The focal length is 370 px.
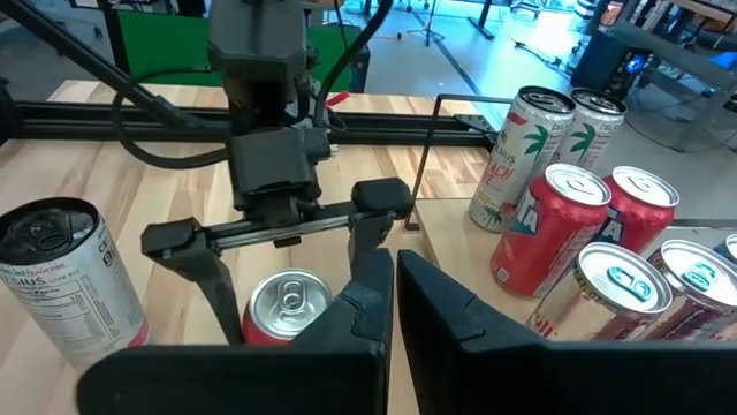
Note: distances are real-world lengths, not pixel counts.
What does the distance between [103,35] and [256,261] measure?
10.511 ft

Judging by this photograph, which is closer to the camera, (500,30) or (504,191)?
(504,191)

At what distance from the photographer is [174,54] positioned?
1420mm

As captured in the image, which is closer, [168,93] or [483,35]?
[168,93]

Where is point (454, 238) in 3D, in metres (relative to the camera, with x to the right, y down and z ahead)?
(0.098, 0.039, 0.417)

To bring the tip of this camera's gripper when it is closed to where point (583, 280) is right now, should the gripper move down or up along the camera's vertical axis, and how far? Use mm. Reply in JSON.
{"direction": "down", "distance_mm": 27}

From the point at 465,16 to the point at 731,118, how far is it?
2867 mm

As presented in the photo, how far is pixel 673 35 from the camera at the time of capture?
294.9 cm

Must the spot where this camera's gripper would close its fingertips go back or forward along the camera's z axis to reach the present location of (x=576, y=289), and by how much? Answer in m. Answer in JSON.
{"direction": "forward", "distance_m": 0.110}

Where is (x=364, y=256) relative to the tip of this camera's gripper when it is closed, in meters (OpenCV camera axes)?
(-0.012, 0.020, 0.159)

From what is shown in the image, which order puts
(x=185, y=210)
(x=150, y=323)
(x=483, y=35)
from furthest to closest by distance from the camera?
(x=483, y=35)
(x=185, y=210)
(x=150, y=323)

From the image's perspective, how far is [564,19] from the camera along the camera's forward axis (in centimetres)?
449.9

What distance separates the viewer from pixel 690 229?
1.97m

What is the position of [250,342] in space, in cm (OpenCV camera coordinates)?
(-7.1, 8.6, 22.9)

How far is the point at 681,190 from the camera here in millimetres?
2262

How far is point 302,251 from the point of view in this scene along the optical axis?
0.43 metres

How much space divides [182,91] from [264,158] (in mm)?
563

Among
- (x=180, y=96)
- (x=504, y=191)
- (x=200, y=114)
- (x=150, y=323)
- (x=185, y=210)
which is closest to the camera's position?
(x=150, y=323)

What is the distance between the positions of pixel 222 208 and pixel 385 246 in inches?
8.20

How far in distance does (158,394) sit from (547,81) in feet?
12.60

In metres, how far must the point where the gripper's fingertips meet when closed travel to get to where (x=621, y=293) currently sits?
0.17

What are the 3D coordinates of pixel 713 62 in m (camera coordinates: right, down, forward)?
(2.340, -0.942, 2.492)

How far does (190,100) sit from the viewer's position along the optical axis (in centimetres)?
65.3

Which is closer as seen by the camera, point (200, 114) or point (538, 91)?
point (538, 91)

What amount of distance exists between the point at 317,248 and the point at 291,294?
0.19 meters

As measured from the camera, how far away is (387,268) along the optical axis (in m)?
0.09

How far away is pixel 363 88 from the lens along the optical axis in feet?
6.68
